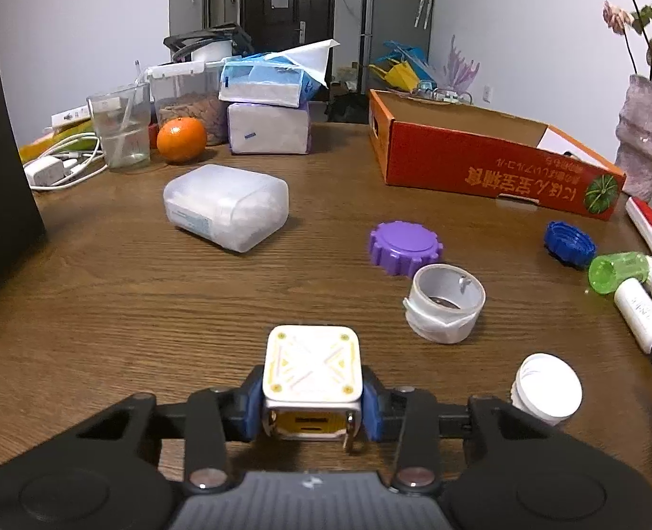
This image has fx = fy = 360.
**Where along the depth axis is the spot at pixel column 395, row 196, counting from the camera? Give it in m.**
0.348

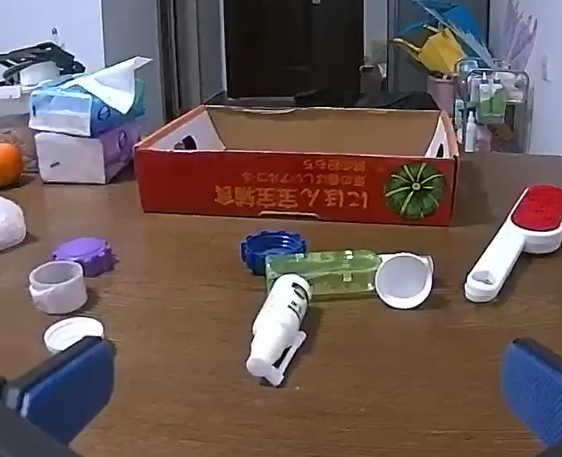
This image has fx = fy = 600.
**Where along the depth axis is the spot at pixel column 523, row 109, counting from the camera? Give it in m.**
2.129

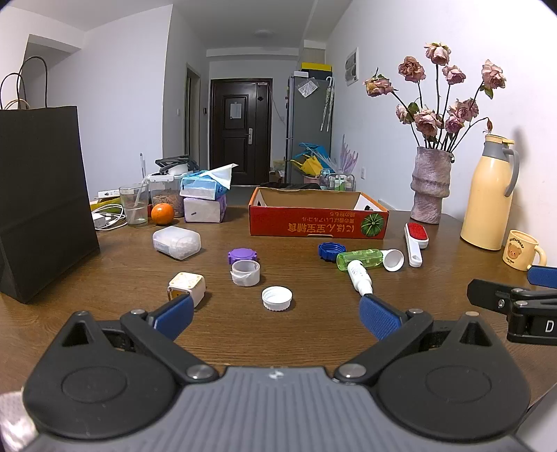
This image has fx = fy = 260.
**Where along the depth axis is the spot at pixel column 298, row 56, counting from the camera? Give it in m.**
3.970

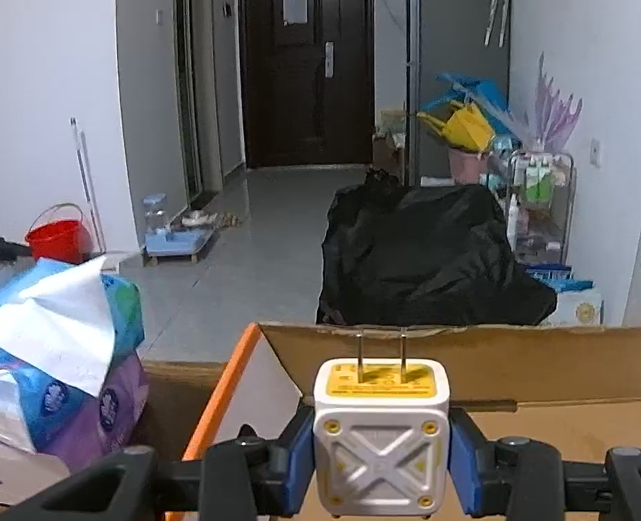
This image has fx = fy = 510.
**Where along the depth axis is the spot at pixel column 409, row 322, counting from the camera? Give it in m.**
1.310

